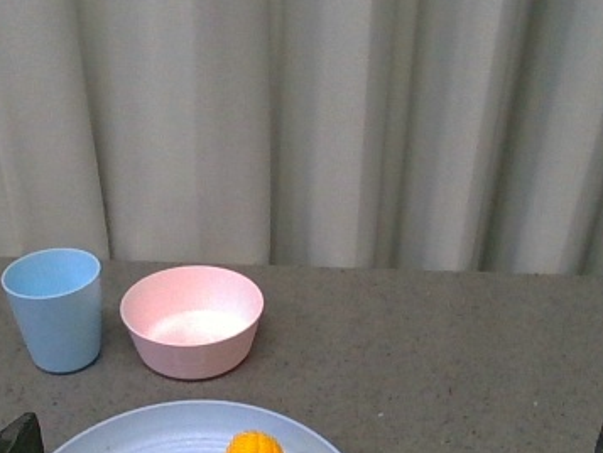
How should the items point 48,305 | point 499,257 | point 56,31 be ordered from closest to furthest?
point 48,305
point 56,31
point 499,257

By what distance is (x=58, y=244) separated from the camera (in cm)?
69.1

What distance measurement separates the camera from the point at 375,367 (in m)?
0.559

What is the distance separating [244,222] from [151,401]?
0.772 ft

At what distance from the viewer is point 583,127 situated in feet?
2.143

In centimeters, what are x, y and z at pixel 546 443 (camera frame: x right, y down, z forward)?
(17.6, 15.6, 48.5)

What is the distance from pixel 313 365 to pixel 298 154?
0.740 ft

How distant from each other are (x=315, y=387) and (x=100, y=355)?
0.609ft

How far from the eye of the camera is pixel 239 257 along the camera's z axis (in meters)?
0.710

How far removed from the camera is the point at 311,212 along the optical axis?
2.302ft

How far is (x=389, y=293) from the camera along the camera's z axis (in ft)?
2.190

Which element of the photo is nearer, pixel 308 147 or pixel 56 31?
pixel 56 31

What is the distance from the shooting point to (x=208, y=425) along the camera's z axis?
0.462m

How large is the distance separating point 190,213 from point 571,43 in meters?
0.386

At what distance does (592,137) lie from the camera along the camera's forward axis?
0.657 meters

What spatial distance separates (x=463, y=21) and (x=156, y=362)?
401 mm

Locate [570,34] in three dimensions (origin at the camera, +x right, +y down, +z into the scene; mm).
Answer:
(237, -169, 627)

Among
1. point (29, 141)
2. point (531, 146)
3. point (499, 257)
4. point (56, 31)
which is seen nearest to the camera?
point (56, 31)

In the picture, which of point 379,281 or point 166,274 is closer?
point 166,274

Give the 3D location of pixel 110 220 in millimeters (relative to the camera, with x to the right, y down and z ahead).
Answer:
(-202, -6, 703)

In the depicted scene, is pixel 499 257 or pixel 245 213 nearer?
pixel 245 213

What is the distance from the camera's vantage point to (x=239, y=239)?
2.293 ft

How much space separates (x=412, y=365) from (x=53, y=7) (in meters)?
0.433
